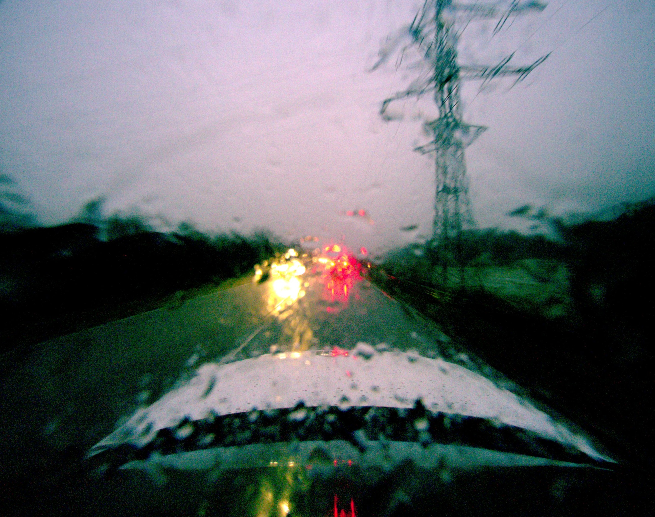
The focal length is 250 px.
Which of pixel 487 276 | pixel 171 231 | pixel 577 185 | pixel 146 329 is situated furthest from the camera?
pixel 171 231

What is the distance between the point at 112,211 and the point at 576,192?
66.6ft

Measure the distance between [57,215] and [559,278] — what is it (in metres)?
16.6

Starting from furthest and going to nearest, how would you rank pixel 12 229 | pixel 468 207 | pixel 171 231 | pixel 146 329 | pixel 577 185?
1. pixel 468 207
2. pixel 171 231
3. pixel 12 229
4. pixel 146 329
5. pixel 577 185

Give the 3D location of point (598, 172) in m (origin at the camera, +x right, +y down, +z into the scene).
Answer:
(4.78, -1.51, 4.40)

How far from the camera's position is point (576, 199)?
16.5 feet

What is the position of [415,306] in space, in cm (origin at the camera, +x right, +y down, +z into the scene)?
(259, 153, 765)

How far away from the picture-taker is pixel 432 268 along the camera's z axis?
9.46 m

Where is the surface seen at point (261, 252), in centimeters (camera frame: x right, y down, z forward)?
(-1052, -63, 3652)

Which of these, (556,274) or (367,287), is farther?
(367,287)

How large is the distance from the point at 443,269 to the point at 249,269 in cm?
2478

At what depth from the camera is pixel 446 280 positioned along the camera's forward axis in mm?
8726

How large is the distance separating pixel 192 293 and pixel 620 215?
43.7ft

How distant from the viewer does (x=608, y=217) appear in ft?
16.2

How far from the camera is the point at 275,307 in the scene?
26.2 ft

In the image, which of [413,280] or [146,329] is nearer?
[146,329]

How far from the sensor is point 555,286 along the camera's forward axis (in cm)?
506

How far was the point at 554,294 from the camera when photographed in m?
5.34

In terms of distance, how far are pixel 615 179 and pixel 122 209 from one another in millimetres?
21008

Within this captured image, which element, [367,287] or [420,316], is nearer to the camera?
[420,316]

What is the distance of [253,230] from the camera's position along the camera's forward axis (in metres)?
39.2

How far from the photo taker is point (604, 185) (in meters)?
4.57

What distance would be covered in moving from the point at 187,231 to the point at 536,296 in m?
19.5
